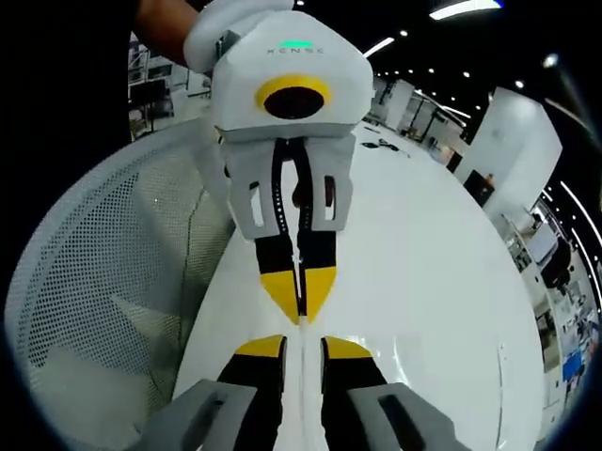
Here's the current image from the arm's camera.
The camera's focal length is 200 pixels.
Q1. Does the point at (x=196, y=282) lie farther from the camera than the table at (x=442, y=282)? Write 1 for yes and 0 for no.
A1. 0

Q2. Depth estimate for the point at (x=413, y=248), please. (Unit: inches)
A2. 14.0 inches

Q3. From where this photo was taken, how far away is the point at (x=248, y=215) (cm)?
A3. 11.7 centimeters

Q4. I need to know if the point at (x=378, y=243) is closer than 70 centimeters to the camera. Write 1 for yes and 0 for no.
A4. 1

